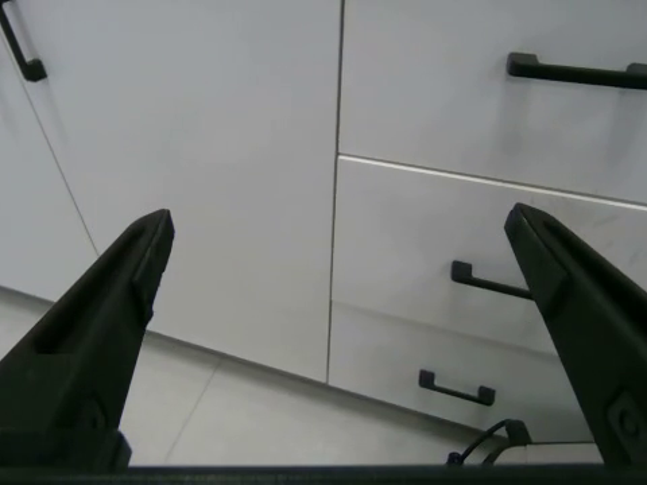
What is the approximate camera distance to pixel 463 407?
2.135 ft

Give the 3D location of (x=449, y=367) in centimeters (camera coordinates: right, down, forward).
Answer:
(17.1, 17.0, 60.1)

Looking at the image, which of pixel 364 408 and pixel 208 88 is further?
pixel 364 408

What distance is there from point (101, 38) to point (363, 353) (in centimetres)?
50.0

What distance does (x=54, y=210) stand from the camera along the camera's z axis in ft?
2.077

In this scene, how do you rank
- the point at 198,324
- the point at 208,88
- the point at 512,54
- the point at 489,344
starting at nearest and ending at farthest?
the point at 512,54, the point at 208,88, the point at 489,344, the point at 198,324

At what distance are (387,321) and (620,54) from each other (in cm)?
37.1

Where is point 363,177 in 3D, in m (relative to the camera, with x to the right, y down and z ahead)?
(0.040, -0.066, 0.452)

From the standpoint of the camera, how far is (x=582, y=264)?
0.105m

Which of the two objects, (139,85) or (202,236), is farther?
(202,236)

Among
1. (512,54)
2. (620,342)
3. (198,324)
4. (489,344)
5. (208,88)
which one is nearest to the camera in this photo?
(620,342)

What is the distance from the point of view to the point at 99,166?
0.550m

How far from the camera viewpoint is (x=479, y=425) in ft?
2.200

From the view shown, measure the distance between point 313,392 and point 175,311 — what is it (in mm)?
288

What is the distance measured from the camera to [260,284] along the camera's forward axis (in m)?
0.602

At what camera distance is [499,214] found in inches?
17.21

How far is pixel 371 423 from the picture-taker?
762 millimetres

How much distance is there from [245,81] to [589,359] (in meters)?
0.398

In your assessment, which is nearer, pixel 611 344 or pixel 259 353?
pixel 611 344

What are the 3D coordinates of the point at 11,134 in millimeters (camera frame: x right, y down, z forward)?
(-407, -141, 562)

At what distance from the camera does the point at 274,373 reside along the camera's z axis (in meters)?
0.818

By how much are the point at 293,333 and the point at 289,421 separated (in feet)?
0.690

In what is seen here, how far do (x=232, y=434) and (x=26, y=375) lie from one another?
0.751 m
